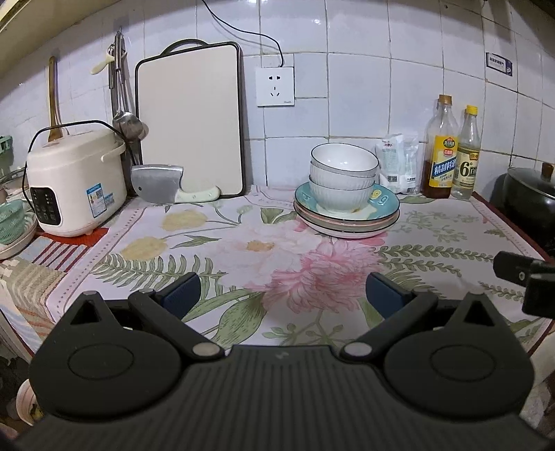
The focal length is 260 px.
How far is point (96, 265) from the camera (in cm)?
36.3
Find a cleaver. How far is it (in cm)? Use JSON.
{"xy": [156, 184], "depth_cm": 57.7}
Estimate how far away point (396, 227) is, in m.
0.446
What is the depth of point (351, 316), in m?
0.275
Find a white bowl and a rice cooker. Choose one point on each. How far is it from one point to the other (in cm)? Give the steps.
White bowl: pixel (334, 157), depth ≈ 46.3 cm
Rice cooker: pixel (74, 174), depth ≈ 38.8 cm
Difference in the image plane ≈ 50.6 cm
Depth difference = 46.3 - 38.8 = 7.5 cm
Total distance = √(difference in the image plane² + depth difference²) = √(50.6² + 7.5²) = 51.2 cm
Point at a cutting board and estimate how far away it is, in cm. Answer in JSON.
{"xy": [187, 93], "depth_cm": 51.4}
